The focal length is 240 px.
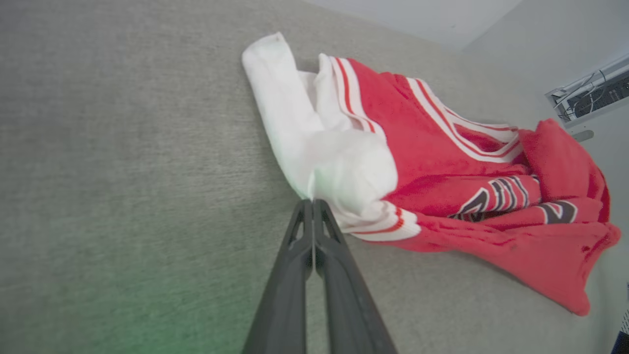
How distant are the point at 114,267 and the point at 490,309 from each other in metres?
0.296

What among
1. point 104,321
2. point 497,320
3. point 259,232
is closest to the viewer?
point 104,321

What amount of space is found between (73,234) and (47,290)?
0.085 feet

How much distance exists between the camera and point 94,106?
5.68 inches

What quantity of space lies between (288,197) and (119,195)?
0.097 meters

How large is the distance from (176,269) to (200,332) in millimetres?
34

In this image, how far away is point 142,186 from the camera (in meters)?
0.136

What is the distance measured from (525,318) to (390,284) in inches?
7.13

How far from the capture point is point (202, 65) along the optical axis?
186 millimetres

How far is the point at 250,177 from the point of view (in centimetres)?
16.5

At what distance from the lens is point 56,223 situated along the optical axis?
0.372 feet

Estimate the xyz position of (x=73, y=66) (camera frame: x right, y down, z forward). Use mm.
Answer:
(-154, -67, 149)

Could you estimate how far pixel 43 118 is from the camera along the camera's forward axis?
0.130m

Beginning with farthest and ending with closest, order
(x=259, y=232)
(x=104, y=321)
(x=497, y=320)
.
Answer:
(x=497, y=320) → (x=259, y=232) → (x=104, y=321)

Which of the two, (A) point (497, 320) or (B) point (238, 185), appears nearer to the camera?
(B) point (238, 185)

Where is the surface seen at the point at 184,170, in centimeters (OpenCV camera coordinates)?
(-7.9, 0.0, 14.9)

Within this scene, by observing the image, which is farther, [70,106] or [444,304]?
[444,304]

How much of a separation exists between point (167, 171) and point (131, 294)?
67 millimetres

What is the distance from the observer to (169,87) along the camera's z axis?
17.0 cm

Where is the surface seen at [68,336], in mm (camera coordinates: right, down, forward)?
(-107, 73, 99)

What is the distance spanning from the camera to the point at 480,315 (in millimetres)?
211

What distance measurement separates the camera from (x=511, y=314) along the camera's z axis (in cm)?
22.9

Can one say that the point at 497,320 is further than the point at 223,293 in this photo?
Yes
